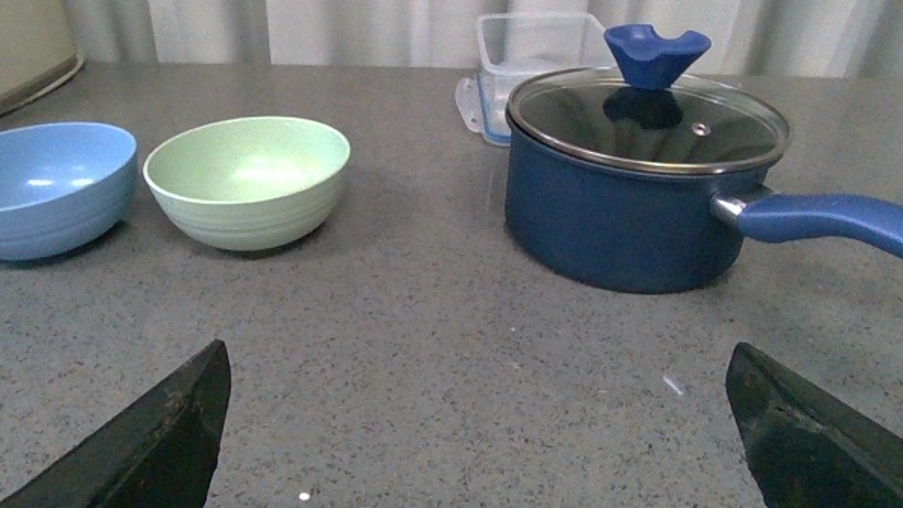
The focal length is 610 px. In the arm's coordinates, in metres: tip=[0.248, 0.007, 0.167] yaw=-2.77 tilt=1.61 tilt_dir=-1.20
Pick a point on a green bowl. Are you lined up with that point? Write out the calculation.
Green bowl: at (247, 180)
Where the gripper would land if lowered straight down: below the picture
Offset right in the picture: about -0.143 m
Offset up in the picture: about 0.346 m
Picture right, in the arm's axes = (cos(yaw), sin(yaw)) = (cos(-2.77), sin(-2.77)) = (-0.932, -0.363)
Picture up, in the arm's axes = (-sin(yaw), cos(yaw)) = (0.363, -0.932)
Move = offset right * picture right + offset up * picture up = -0.143 * (-0.932, -0.363) + 0.346 * (0.363, -0.932) = (0.259, -0.271) m
Target = tip + move = (0.248, 0.007) + (0.259, -0.271) = (0.507, -0.264) m
Length of the move = sqrt(0.259^2 + (-0.271)^2) = 0.375 m
Lined up (within 0.02 m)? 0.375 >= 0.02, so no
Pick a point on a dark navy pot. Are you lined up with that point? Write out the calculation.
Dark navy pot: at (640, 186)
Where the gripper would land if lowered straight down: below the picture
Offset right in the picture: about 0.108 m
Offset up in the picture: about 0.217 m
Picture right, in the arm's axes = (cos(yaw), sin(yaw)) = (cos(-2.77), sin(-2.77)) = (-0.932, -0.363)
Picture up, in the arm's axes = (-sin(yaw), cos(yaw)) = (0.363, -0.932)
Move = offset right * picture right + offset up * picture up = 0.108 * (-0.932, -0.363) + 0.217 * (0.363, -0.932) = (-0.022, -0.241) m
Target = tip + move = (0.248, 0.007) + (-0.022, -0.241) = (0.226, -0.234) m
Length of the move = sqrt((-0.022)^2 + (-0.241)^2) = 0.242 m
Lined up (within 0.02 m)? 0.242 >= 0.02, so no
